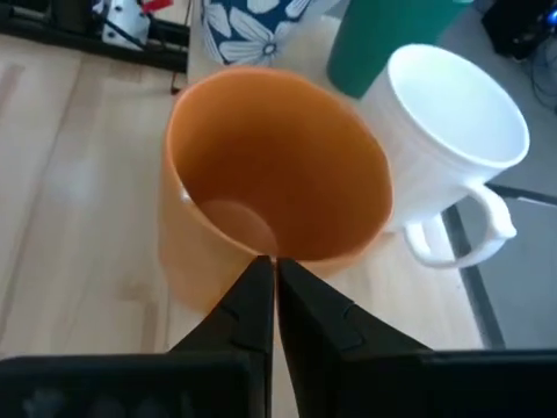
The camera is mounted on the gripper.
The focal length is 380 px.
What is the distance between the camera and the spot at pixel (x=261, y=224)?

19.5 cm.

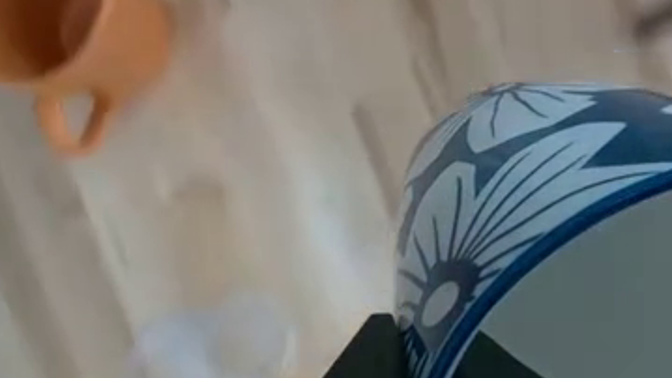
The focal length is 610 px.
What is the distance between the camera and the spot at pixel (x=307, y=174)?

37.0 cm.

